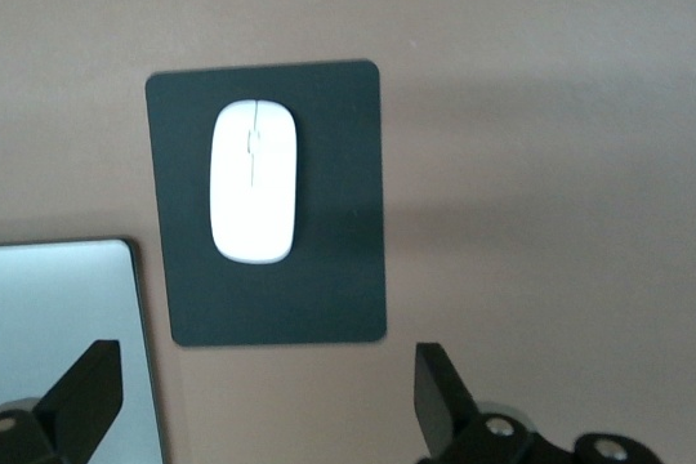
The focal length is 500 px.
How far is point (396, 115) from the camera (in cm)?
34.9
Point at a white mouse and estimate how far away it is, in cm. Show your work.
Pixel: (253, 135)
Opposite edges: (253, 101), (253, 263)
Size in pixels = 263 - 101 = 162 px
Real size ≈ 11.3 cm
Depth = focal length × real size / size in pixels = 500 × 11.3 / 162 = 34.9 cm
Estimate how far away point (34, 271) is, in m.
0.369
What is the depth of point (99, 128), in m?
0.359
